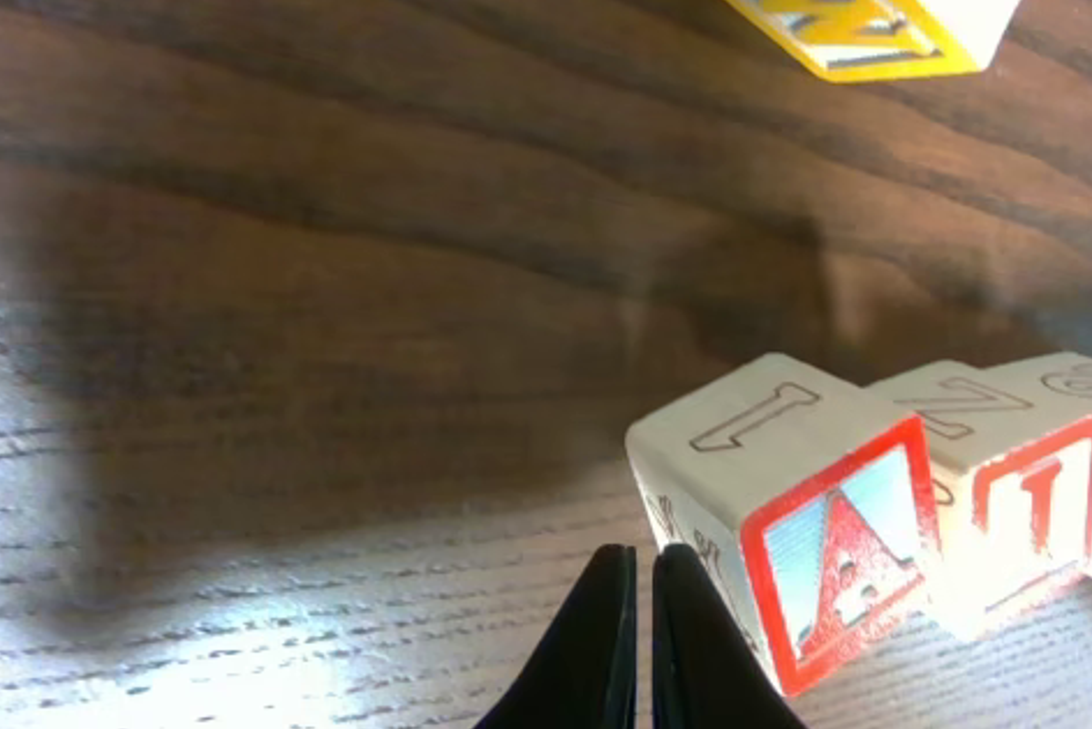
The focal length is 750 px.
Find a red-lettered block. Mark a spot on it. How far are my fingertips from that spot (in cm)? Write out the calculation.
Where the fingertips would meet: at (632, 583), depth: about 9.5 cm
Red-lettered block: at (1016, 447), depth: about 10.7 cm
Forward = object depth - fingertip depth = 10.7 - 9.5 = 1.2 cm
Right of the fingertips: about 5.5 cm
Down from the fingertips: about -1.5 cm
Total distance = sqrt(forward^2 + right^2 + down^2) = sqrt(1.2^2 + 5.5^2 + (-1.5)^2) = 5.8 cm
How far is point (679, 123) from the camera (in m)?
0.10
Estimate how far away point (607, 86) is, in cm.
9.8
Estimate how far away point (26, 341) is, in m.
0.08
